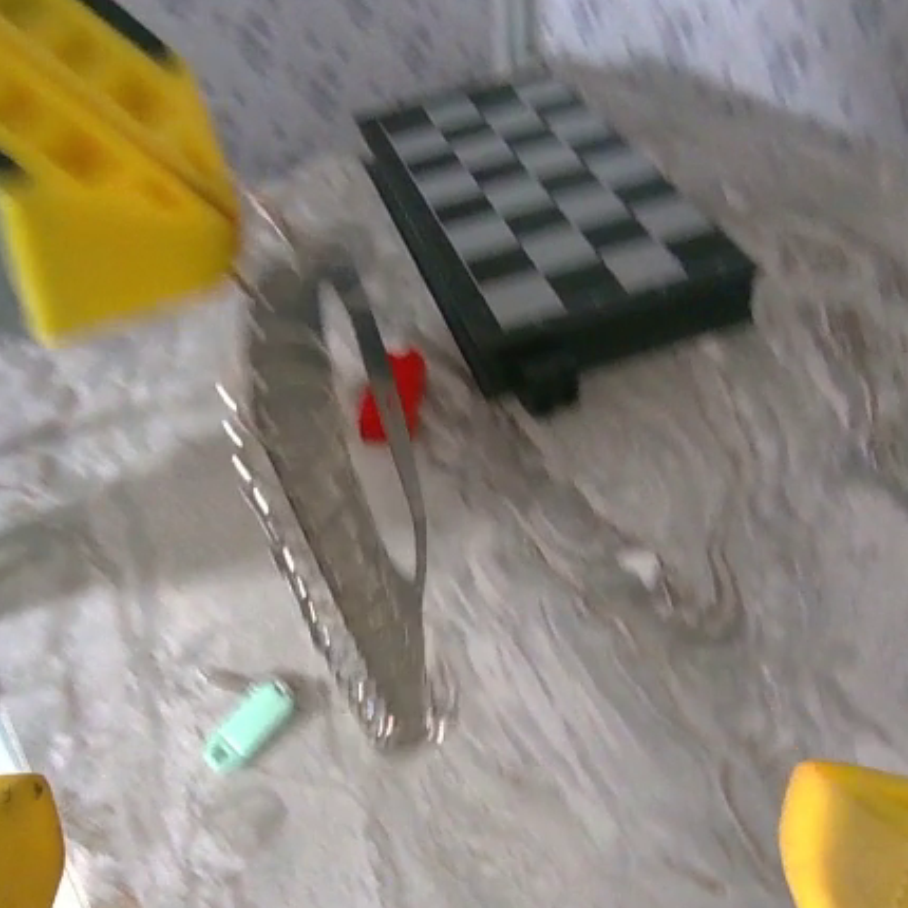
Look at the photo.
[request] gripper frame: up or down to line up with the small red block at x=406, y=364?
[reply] down
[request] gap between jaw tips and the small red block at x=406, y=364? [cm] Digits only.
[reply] 43.1
